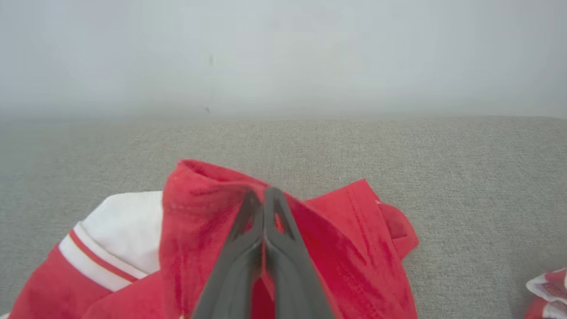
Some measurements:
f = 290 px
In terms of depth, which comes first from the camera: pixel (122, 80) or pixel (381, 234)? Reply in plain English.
I'd say pixel (381, 234).

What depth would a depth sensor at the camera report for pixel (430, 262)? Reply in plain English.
Somewhere near 199 mm.

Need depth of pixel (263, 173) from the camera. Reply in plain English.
Approximately 270 mm.

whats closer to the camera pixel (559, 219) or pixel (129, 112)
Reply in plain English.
The nearer one is pixel (559, 219).

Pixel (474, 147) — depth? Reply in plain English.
Around 285 mm.

